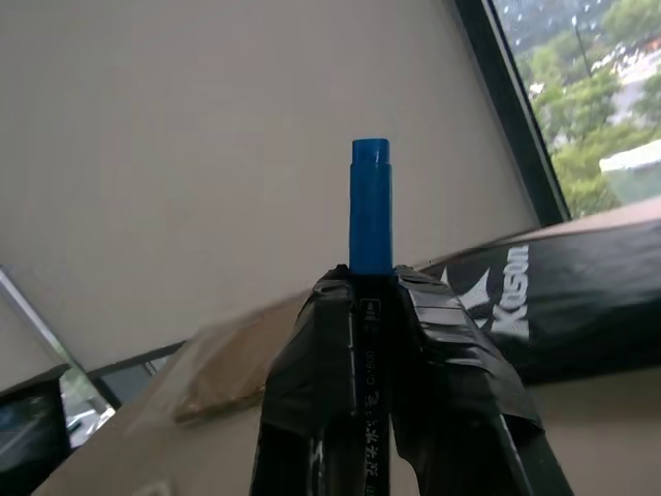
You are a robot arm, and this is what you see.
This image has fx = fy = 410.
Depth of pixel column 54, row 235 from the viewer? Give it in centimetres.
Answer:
about 94.8 cm
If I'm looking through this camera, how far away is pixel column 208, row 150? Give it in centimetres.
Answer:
about 75.4 cm
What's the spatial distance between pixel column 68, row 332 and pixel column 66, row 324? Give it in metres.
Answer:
about 0.023 m
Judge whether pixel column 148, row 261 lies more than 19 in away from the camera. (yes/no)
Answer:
yes
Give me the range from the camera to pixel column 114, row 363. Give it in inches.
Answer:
about 42.3 in
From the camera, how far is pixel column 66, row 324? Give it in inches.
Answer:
about 42.0 in
